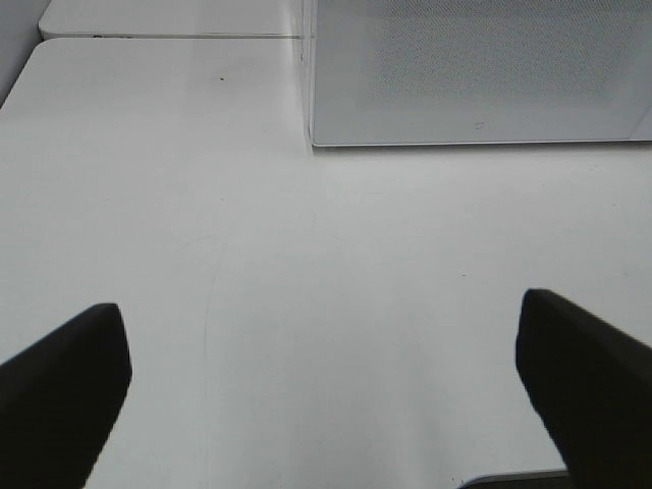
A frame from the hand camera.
To face the microwave at column 479, row 71 head-on, the hand should translate 0.156 metres to the right and 0.035 metres up.
The fingertips would draw level with the microwave at column 479, row 71 after a forward move of 0.405 metres.
